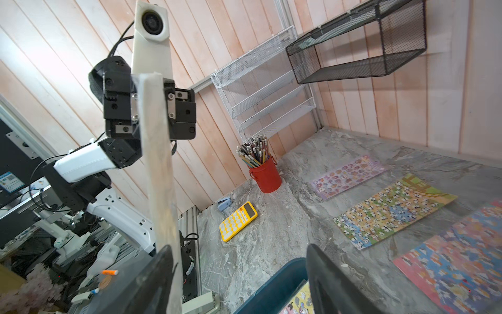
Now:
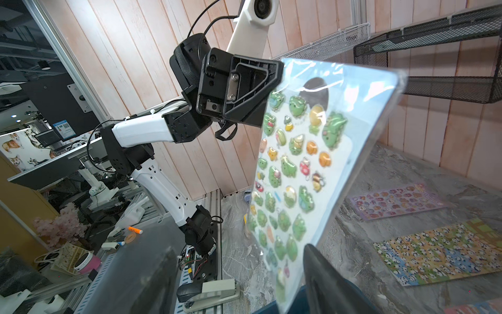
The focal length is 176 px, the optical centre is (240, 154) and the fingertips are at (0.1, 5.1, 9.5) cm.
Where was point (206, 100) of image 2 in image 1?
[115, 124]
